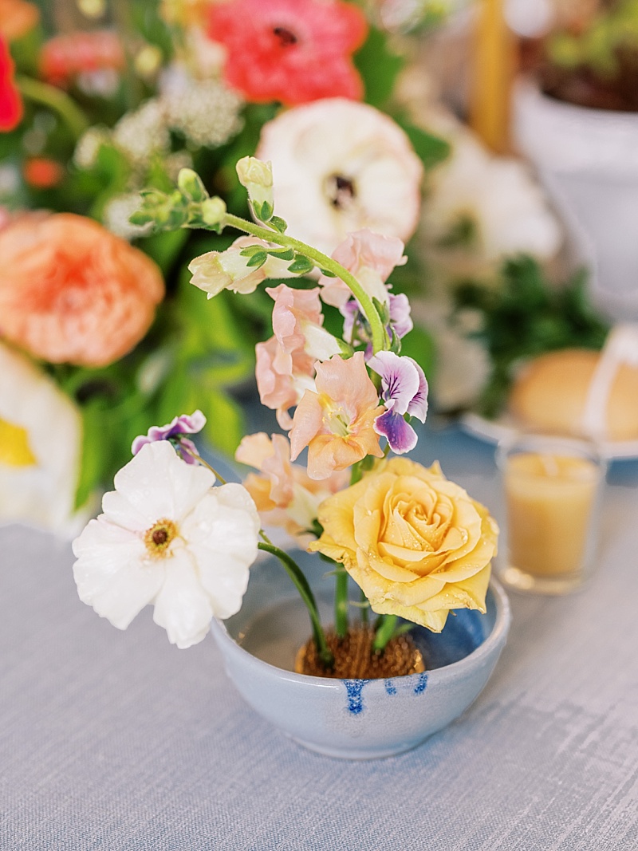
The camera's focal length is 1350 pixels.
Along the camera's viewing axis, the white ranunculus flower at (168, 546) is 20.4 inches out.
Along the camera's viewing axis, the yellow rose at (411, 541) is 21.4 inches out.
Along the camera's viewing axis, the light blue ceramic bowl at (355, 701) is 22.2 inches out.
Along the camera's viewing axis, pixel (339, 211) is 30.7 inches out.
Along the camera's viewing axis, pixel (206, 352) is 33.2 inches out.
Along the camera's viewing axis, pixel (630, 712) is 25.5 inches out.
